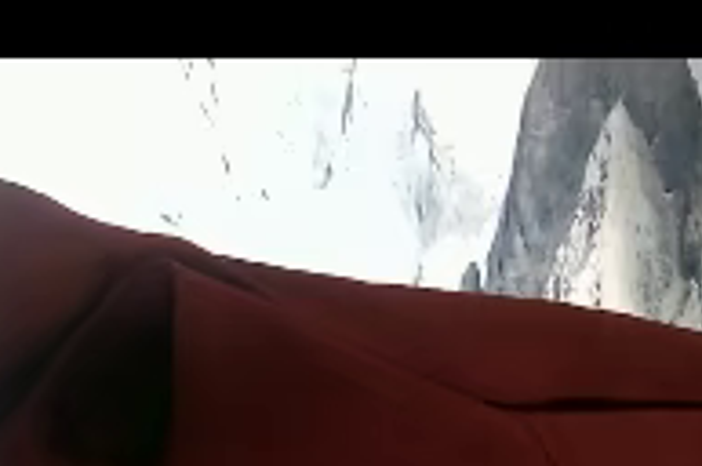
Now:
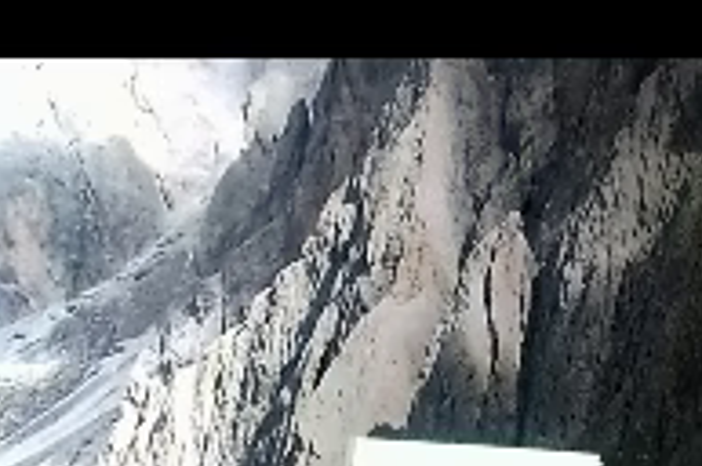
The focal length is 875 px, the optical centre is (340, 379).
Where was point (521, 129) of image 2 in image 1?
[701, 250]
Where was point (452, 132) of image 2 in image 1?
[631, 269]
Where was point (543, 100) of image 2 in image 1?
out of view
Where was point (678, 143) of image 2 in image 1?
out of view
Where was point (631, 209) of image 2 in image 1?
out of view
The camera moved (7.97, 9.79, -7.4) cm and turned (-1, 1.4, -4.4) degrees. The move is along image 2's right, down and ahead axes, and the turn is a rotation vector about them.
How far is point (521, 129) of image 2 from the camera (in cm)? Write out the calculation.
Match in image 1: (701, 250)
Lens distortion: small
With the camera's turn undone = (701, 250) rotated by (1, -1.4, 4.4) degrees = (686, 263)
Shift in x = 686 - 521 = 165 px
Pixels from centre = 686 - 340 = 346 px
Depth = (focal length · move right - pixels from centre · move ahead) / shift = (875 · 7.97 - 346 · (-7.4)) / 165 = (6973.75 - (-2560.4)) / 165 = 9534.15 / 165 = 57.8 cm
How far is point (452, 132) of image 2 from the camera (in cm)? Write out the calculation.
Match in image 1: (631, 269)
Lens distortion: small
With the camera's turn undone = (631, 269) rotated by (1, -1.4, 4.4) degrees = (616, 276)
Shift in x = 616 - 452 = 164 px
Pixels from centre = 616 - 340 = 276 px
Depth = (focal length · move right - pixels from centre · move ahead) / shift = (875 · 7.97 - 276 · (-7.4)) / 164 = (6973.75 - (-2042.4)) / 164 = 9016.15 / 164 = 55.0 cm
